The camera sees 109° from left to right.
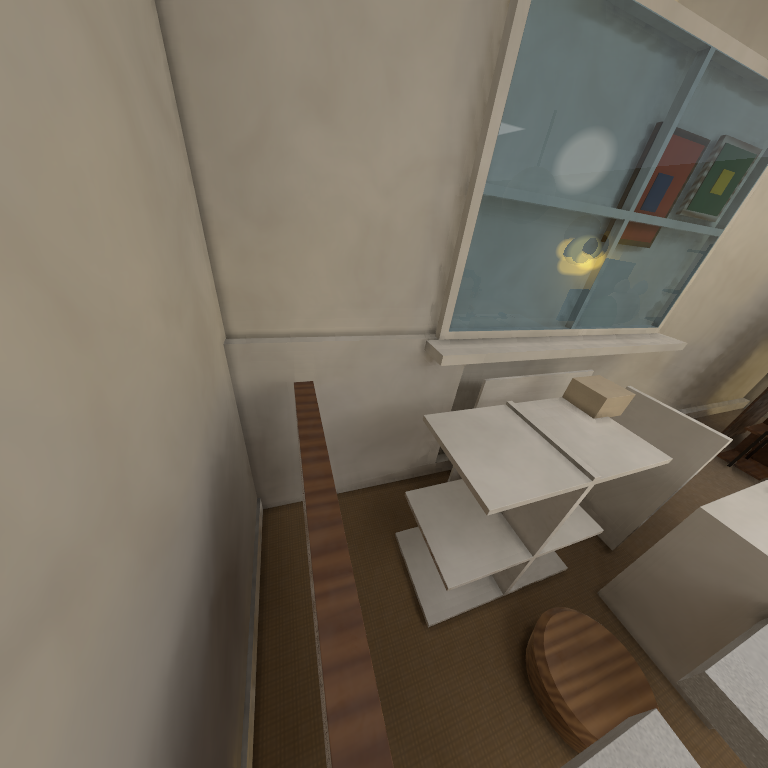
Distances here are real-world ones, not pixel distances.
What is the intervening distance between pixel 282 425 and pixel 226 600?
0.80 m

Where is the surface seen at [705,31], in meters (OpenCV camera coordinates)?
(1.360, -1.491, 1.145)

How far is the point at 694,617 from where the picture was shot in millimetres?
1253

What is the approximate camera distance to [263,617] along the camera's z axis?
4.588ft

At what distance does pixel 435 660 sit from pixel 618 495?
1542 mm

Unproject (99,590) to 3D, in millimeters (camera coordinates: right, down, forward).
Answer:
(-396, 287, 377)

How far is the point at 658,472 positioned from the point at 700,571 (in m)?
0.55

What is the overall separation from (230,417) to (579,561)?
2.35 m

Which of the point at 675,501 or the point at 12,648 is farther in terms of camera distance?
the point at 675,501

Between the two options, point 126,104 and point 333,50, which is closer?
point 126,104

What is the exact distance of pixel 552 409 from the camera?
56.55 inches

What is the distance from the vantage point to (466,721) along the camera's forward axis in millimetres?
1180

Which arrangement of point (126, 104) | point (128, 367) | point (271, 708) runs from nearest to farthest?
point (128, 367) < point (126, 104) < point (271, 708)

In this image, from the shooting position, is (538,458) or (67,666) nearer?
(67,666)

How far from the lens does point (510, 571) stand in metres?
1.49

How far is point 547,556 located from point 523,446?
1162 mm

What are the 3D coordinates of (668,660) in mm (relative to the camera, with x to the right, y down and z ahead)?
(1428, 1387, 1358)

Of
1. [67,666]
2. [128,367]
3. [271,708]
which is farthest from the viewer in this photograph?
[271,708]

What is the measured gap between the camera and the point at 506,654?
4.531 feet

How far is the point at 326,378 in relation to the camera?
58.53 inches

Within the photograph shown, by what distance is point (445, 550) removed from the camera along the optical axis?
131.5 cm

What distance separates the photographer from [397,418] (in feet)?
6.00

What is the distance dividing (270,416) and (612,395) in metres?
1.79
